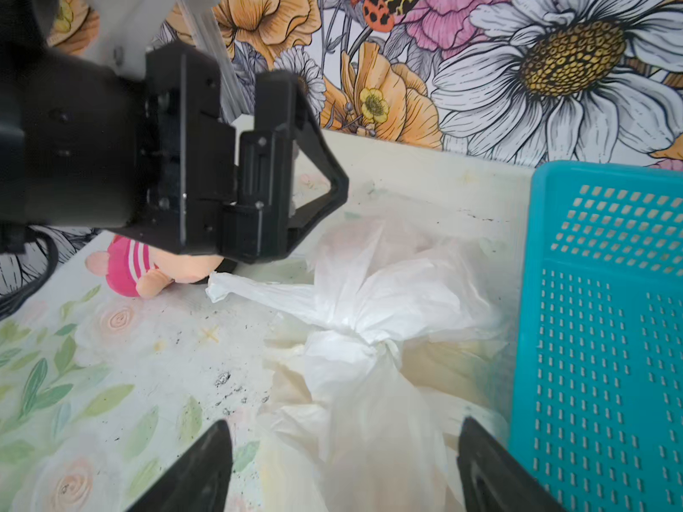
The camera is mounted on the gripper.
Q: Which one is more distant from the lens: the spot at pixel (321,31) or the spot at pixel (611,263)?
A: It would be the spot at pixel (321,31).
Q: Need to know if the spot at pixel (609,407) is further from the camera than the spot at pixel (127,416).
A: no
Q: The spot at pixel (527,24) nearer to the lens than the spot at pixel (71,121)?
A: no
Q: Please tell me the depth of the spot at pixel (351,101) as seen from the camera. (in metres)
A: Roughly 0.562 m.
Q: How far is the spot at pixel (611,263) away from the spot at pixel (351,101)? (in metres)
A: Roughly 0.469 m.
